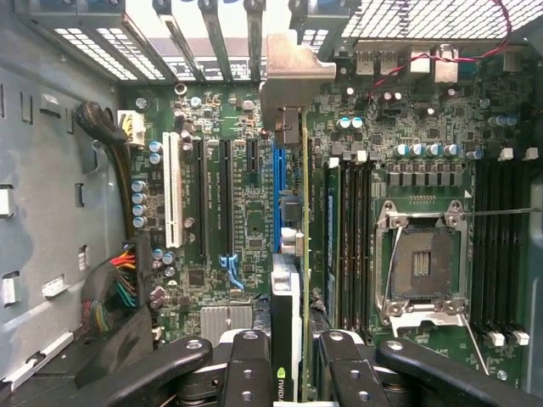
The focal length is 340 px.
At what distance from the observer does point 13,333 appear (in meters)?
0.145

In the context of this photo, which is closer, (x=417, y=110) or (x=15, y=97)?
(x=15, y=97)

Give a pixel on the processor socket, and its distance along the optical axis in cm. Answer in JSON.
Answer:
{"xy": [420, 264], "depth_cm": 27.2}

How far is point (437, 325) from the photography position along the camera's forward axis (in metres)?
0.278

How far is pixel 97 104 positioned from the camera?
7.91 inches

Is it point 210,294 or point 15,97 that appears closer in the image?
point 15,97

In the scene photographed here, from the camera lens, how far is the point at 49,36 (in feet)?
0.544

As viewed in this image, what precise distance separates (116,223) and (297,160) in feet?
0.475

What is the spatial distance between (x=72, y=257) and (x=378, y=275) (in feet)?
0.718

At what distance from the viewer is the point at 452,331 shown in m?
0.279

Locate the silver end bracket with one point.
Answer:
(293,80)

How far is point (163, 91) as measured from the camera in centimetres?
25.6

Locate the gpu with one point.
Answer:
(303, 213)

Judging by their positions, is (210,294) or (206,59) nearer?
(206,59)

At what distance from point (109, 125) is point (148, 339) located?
0.489ft

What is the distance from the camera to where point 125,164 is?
253 millimetres

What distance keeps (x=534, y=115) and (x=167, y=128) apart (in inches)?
11.43

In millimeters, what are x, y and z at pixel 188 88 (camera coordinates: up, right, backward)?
(92, -63, -257)

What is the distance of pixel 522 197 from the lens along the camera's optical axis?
27.0cm

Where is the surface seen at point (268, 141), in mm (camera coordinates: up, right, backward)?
(52, -2, -261)
